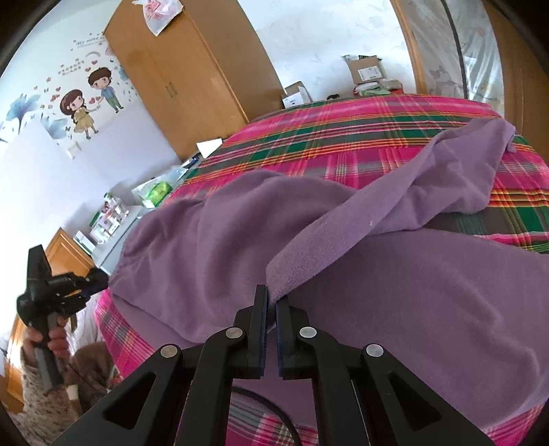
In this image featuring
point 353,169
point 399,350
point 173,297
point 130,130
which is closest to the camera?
point 399,350

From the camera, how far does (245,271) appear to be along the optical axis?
169mm

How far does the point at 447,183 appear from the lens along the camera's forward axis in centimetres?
16.1

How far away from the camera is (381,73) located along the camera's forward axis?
828 millimetres

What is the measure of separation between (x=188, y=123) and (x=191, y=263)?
4.443 ft

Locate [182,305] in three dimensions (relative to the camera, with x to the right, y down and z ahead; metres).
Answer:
(-0.093, 0.071, 0.194)

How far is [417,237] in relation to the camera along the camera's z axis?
15.1cm

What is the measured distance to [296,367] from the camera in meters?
0.064

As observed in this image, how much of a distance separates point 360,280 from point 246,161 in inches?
12.89

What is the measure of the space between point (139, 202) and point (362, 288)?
1.515 metres

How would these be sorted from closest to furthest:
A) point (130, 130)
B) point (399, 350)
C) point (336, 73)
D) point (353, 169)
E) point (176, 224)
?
point (399, 350)
point (353, 169)
point (176, 224)
point (336, 73)
point (130, 130)

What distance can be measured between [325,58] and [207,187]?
1.311m

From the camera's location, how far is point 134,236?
0.298 meters

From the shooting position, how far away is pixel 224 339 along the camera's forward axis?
0.073 m

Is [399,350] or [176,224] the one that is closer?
[399,350]

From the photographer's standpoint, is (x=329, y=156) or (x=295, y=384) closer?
(x=295, y=384)

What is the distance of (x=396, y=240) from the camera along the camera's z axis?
15.9 centimetres

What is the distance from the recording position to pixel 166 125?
51.45 inches

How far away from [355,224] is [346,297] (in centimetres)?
5.5

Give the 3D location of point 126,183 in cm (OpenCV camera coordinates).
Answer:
(-107.7, -38.2, 125.2)

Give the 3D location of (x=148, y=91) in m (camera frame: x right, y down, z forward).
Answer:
(-0.910, -1.045, 1.069)

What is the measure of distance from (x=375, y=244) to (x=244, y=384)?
0.155 m

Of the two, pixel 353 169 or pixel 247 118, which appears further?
pixel 247 118
